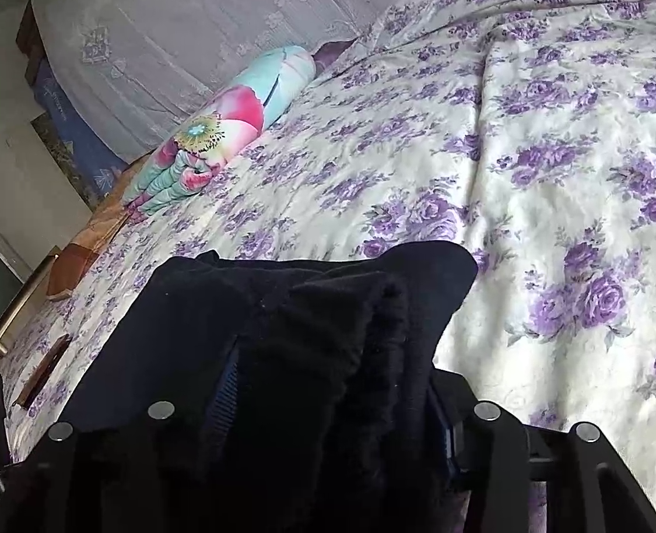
Operator: Please tell me whether the point at (168, 251) or the point at (517, 260) is farther from the camera.
Robot: point at (168, 251)
Operator: What's the difference between how far the point at (188, 32) is and how far the point at (372, 512) is from the camera, in inches?
Robot: 28.0
Operator: From where the camera is, is the point at (164, 180) the more distant one compared to the point at (232, 253)? Answer yes or no.
Robot: yes
Operator: Camera distance of the point at (602, 276), in inches?
Robot: 4.5
Operator: Find the distance between the point at (188, 32) and the point at (517, 260). In inches, please.
Robot: 40.1
